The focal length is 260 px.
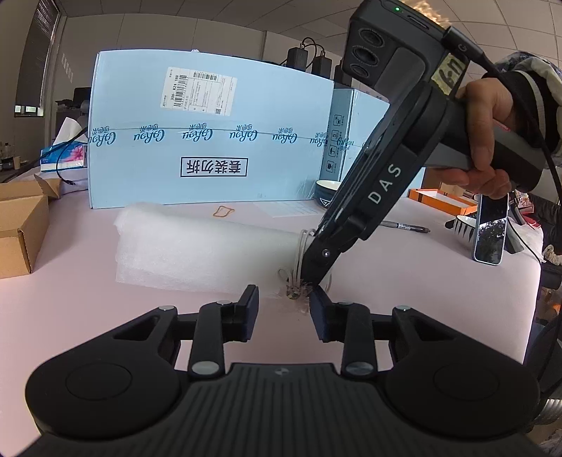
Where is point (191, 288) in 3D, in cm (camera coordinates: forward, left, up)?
(23.0, 8.3, -5.5)

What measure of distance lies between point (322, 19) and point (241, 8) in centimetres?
118.2

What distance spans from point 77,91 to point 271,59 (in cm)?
318.3

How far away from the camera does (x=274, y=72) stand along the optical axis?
1.457ft

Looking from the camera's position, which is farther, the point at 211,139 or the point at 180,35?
the point at 180,35

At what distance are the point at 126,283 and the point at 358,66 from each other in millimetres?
305

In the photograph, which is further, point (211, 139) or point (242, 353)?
point (211, 139)

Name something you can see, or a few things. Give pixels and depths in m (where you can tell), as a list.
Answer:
- pink worktop (87, 299): 0.186 m
- bag (197, 253)

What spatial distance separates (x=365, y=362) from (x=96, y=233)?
1.226 ft

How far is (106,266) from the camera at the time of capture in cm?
24.1

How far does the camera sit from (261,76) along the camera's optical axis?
0.437m

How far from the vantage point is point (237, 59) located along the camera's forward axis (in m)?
0.402

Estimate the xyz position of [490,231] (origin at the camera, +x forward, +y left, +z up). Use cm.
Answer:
(38.1, -39.3, -0.3)

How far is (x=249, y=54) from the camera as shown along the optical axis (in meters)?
3.688

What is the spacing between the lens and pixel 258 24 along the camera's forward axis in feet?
10.815

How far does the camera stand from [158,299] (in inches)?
8.39

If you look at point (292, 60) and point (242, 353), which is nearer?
point (242, 353)

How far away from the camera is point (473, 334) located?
0.206 metres
